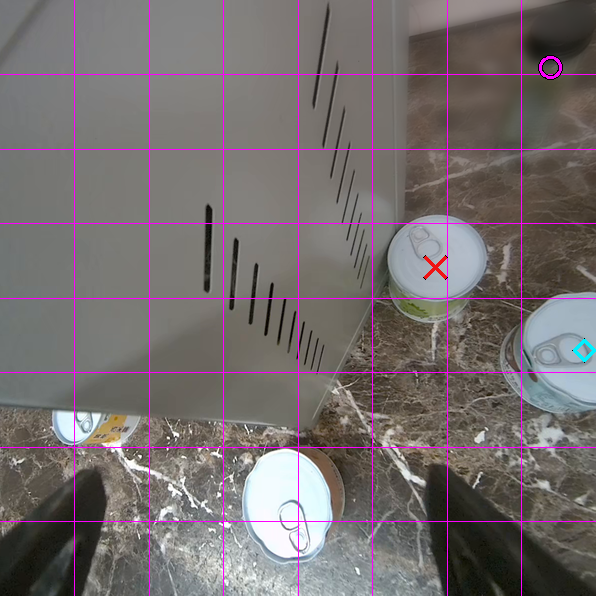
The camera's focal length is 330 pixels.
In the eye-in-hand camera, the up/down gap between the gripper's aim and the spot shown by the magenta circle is 12.1 cm up.
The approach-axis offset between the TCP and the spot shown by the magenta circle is 25.7 cm.
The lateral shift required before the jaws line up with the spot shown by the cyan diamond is 22.2 cm right.
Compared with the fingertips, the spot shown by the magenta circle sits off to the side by 23.8 cm right.
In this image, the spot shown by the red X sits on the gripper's right.
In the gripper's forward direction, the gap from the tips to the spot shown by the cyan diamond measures 12.4 cm.
